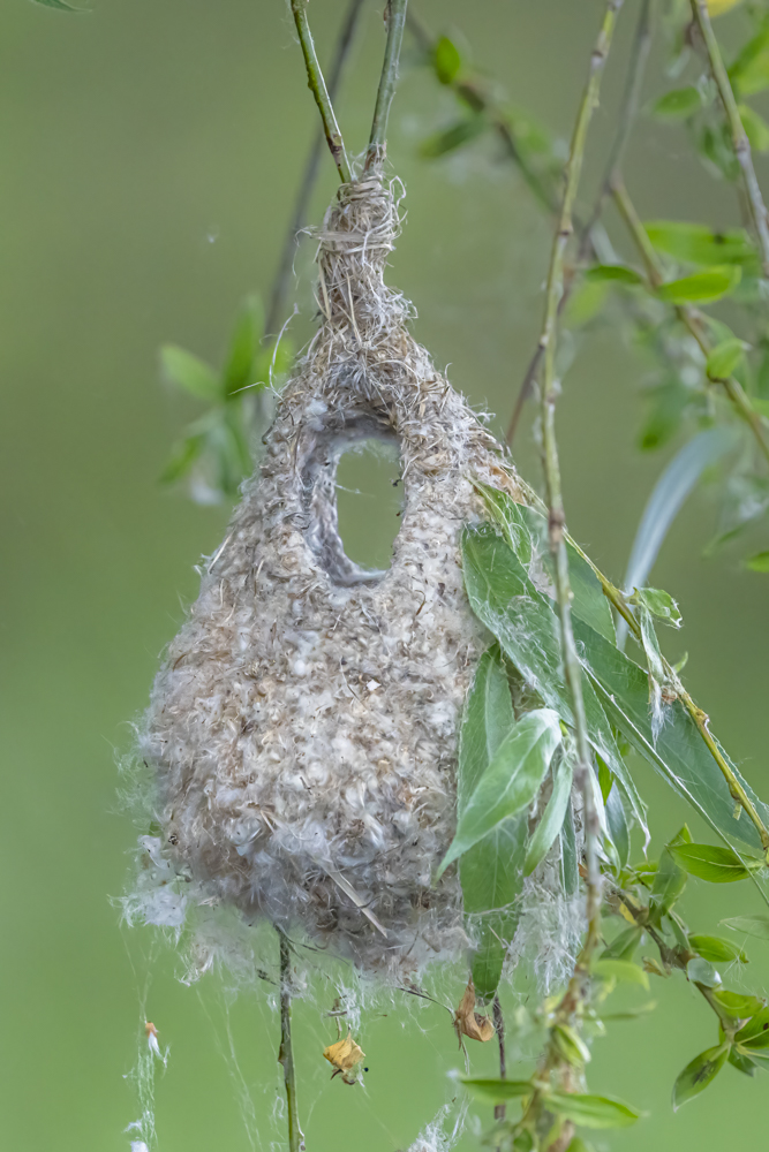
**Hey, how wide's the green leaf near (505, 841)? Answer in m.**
0.017

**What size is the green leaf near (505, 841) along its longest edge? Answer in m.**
0.087

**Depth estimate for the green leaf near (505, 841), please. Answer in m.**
0.295

